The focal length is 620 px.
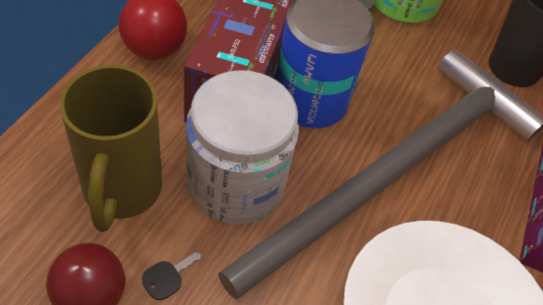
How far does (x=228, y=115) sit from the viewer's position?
44.9cm

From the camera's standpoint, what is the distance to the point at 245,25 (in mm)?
542

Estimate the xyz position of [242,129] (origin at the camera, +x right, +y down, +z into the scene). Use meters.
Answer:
(-0.021, -0.017, 0.444)

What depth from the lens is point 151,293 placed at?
47.3 cm

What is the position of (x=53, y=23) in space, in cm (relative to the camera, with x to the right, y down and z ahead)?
(-53.3, -31.5, 146.9)

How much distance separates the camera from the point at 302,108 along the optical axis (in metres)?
0.558

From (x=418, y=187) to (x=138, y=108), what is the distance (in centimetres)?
25.8

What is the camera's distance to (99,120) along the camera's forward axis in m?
0.496

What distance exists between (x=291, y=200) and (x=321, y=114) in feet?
0.278

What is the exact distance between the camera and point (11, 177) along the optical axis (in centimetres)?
51.9

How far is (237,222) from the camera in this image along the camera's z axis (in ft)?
1.672

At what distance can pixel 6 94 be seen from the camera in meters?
1.334

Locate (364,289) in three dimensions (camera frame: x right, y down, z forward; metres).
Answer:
(0.071, 0.106, 0.485)

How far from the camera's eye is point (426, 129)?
56.8 centimetres
